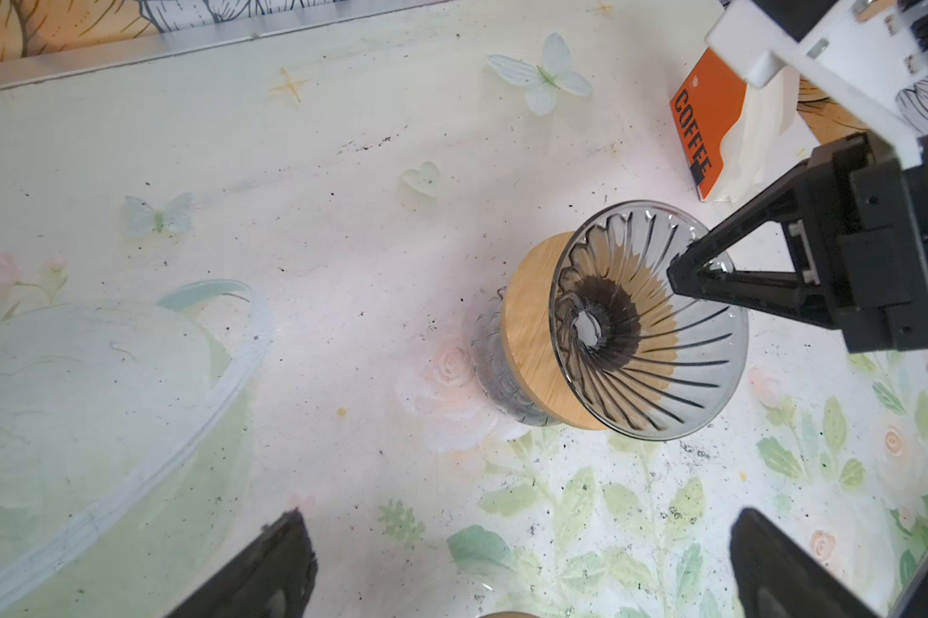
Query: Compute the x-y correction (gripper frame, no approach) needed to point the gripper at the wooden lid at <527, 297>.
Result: right: 5 mm, down: 31 mm
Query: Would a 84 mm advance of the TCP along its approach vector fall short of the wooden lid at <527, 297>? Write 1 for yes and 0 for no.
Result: 1
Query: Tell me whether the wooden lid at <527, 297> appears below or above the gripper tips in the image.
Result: above
